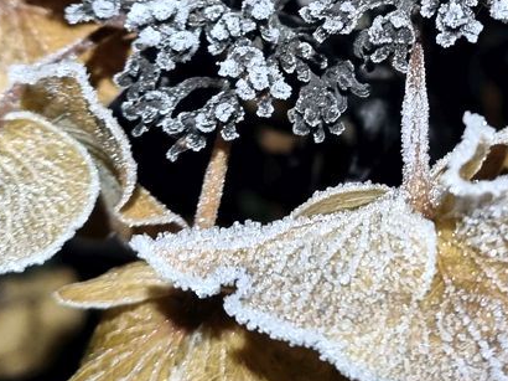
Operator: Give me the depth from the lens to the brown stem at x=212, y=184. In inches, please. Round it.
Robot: 7 in
